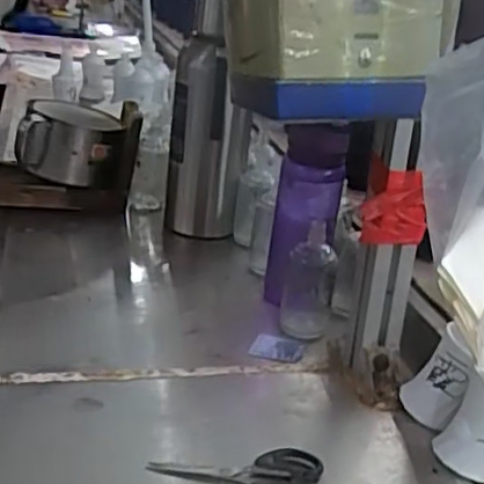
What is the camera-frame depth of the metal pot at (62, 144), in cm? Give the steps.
Edge pixels: (16, 134), (120, 157)
Actual size across the line of sight ≈ 15.4 cm
Size in the image = √((120 - 16)² + (157 - 134)²) = 107 px
Focal length ≈ 730 px
Depth = focal length × actual size / size in the image = 730 × 15.4 / 107 = 105.1 cm
